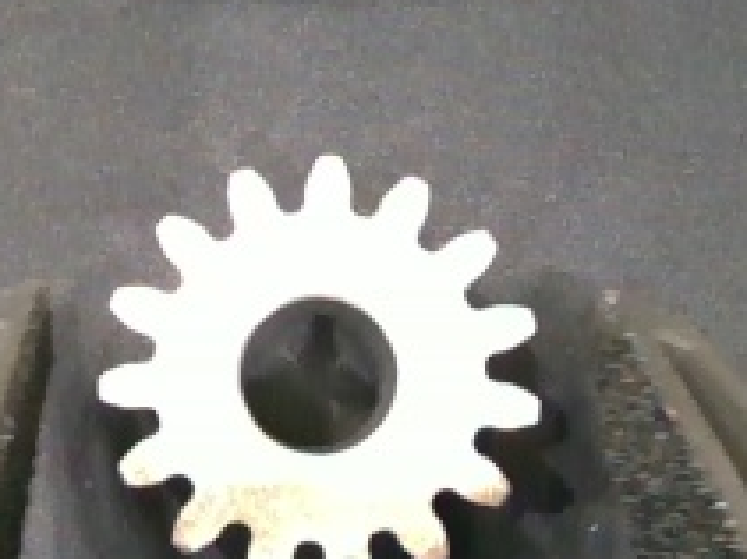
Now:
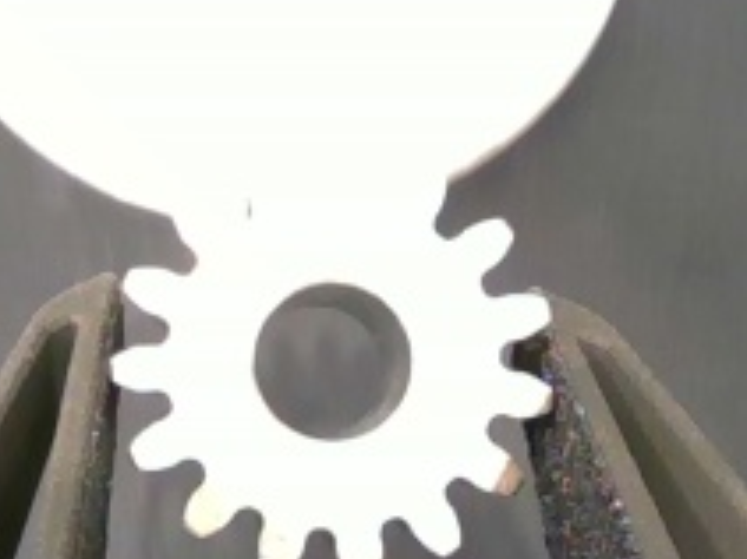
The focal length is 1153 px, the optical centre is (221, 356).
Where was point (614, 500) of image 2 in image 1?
on the gripper
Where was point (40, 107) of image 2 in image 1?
out of view
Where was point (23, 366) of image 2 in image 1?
on the gripper
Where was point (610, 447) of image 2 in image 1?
on the gripper
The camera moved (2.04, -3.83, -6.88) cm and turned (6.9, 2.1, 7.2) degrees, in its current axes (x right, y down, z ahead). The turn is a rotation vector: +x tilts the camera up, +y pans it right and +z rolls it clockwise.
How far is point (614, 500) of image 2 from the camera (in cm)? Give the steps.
In image 1: it moves with the camera, so can't triangulate
Estimated depth: about 9.1 cm
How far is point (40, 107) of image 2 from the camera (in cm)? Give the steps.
In image 1: out of view, so can't triangulate
Estimated depth: about 21.3 cm
